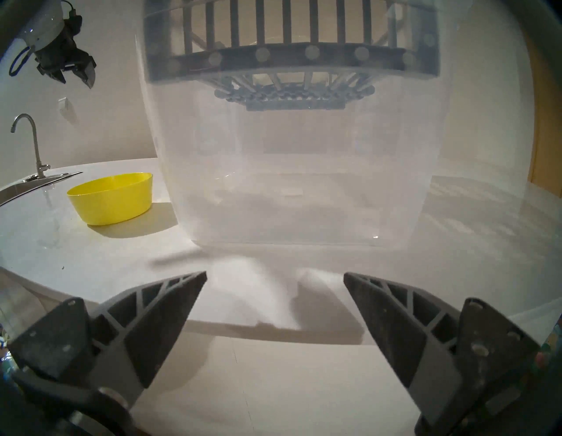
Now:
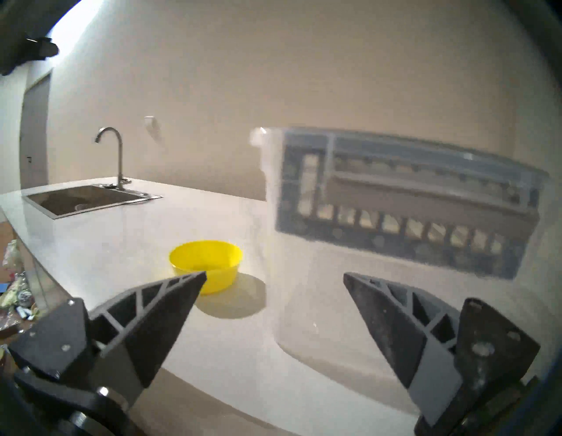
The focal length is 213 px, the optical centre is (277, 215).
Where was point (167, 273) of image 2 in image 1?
[76, 218]
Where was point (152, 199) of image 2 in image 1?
[71, 175]
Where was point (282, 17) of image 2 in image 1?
out of view
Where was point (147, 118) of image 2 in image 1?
[60, 101]
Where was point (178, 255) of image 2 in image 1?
[83, 193]
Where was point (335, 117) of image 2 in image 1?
hidden
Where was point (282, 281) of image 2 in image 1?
[173, 151]
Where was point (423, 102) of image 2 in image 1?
hidden
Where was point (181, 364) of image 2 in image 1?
[77, 281]
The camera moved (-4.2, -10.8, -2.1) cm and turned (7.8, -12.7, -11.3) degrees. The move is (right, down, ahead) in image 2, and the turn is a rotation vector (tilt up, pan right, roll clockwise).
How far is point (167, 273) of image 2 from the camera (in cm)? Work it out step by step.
Match in image 1: (76, 218)
Lens distortion: too large to triangulate
Depth by eye ≈ 35.8 cm
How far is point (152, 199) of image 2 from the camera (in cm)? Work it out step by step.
Match in image 1: (71, 175)
Lens distortion: too large to triangulate
Depth by eye ≈ 85.0 cm
